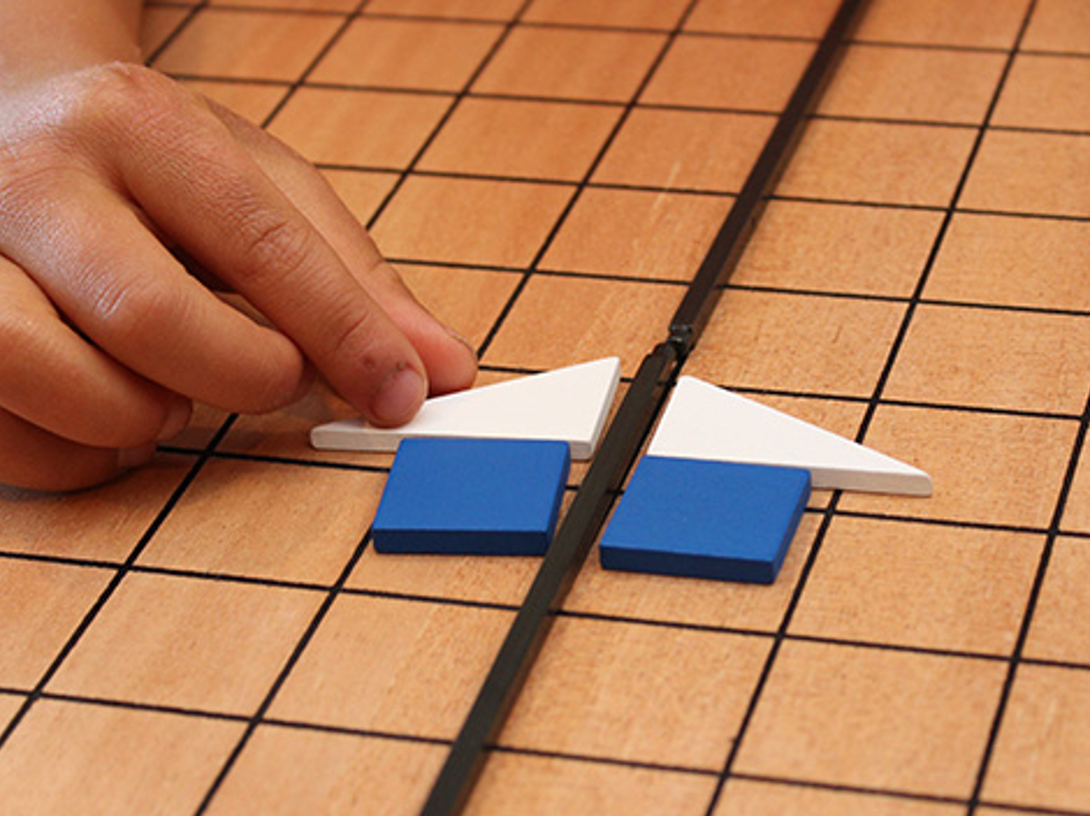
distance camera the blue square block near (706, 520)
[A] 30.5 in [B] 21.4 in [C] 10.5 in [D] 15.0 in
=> D
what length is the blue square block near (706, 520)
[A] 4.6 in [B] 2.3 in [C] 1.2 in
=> C
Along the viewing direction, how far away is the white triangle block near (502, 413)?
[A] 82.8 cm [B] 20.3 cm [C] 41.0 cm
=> C
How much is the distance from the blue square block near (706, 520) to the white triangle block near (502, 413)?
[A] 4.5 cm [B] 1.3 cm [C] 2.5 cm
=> A
